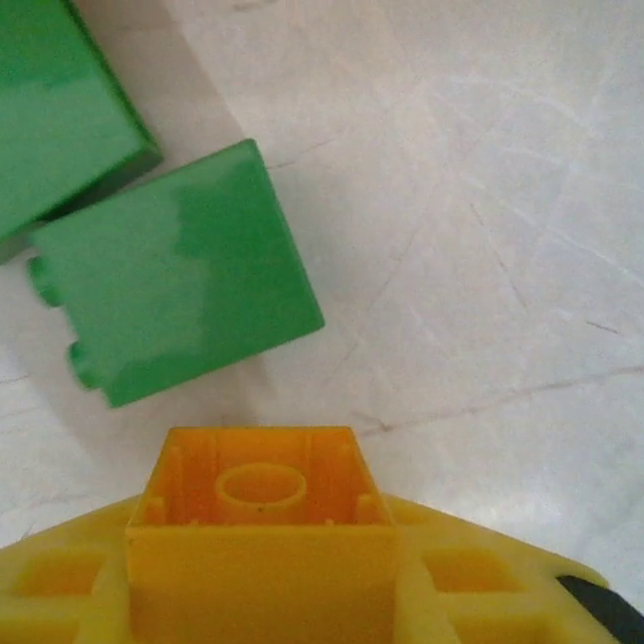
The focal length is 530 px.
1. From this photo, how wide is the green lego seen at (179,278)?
Approx. 3.7 cm
